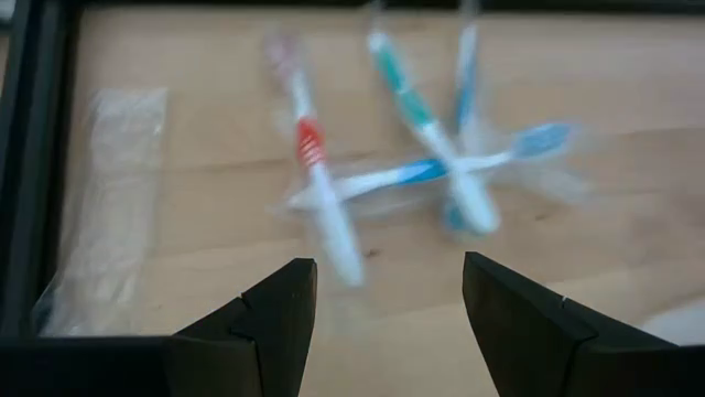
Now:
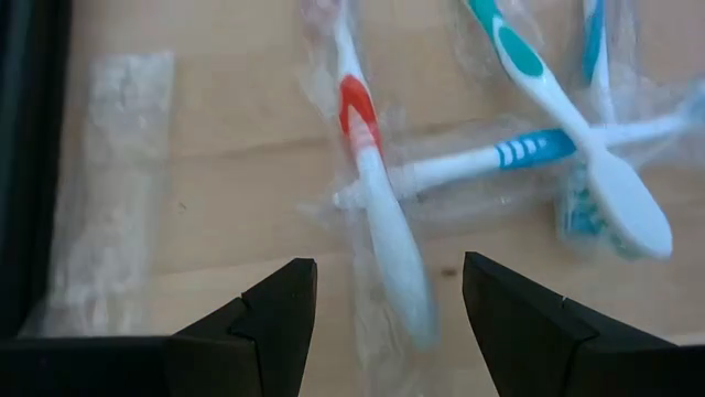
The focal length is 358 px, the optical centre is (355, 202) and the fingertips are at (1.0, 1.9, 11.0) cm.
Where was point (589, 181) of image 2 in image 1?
[455, 192]
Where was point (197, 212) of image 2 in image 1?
[187, 210]
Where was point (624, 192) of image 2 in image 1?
[475, 199]
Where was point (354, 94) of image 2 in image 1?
[309, 129]
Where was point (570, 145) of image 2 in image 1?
[444, 168]
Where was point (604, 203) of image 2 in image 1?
[463, 205]
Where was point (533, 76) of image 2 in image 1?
[422, 123]
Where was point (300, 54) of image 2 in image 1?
[266, 99]
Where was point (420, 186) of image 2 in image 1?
[349, 194]
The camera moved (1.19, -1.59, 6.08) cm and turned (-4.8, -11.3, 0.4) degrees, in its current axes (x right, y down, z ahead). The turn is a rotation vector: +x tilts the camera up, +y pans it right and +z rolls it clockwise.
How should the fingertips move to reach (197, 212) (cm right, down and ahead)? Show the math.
Match in image 1: (187, 210)
Lens distortion: small
Corrected for the turn = (187, 210) rotated by (4.8, 11.3, -0.4) degrees = (267, 181)
Shift in x = 267 − 197 = 70 px
Pixels from centre = 267 − 355 = -88 px
Depth = (focal length × move right − pixels from centre × move ahead) / shift = (358 × 1.19 − (-88) × 6.08) / 70 = (426.02 − (-535.04)) / 70 = 961.06 / 70 = 13.7 cm
Right of the camera = (x − centre x) × depth / focal length = (197 − 355) × 13.7 / 358 = -6.0 cm
Down from the camera = (y − centre y) × depth / focal length = (212 − 202) × 13.7 / 358 = 0.4 cm
From the fingertips = (right, down, depth) − fingertips = (-6.0, 0.4, 13.7) − (1.0, 1.9, 11.0) = (-7.0, -1.5, 2.7) cm
Is that point where the fingertips would close? no
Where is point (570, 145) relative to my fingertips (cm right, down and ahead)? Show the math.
Match in image 1: (444, 168)
Lens distortion: small
Corrected for the turn = (444, 168) rotated by (4.8, 11.3, -0.4) degrees = (525, 133)
Shift in x = 525 − 570 = -45 px
Pixels from centre = 525 − 355 = 170 px
Depth = (focal length × move right − pixels from centre × move ahead) / shift = (358 × 1.19 − 170 × 6.08) / (-45) = (426.02 − 1033.6) / (-45) = -607.58 / (-45) = 13.5 cm
Right of the camera = (x − centre x) × depth / focal length = (570 − 355) × 13.5 / 358 = 8.1 cm
Down from the camera = (y − centre y) × depth / focal length = (145 − 202) × 13.5 / 358 = -2.1 cm
From the fingertips = (right, down, depth) − fingertips = (8.1, -2.1, 13.5) − (1.0, 1.9, 11.0) = (7.1, -4.0, 2.5) cm
Is that point where the fingertips would close? no
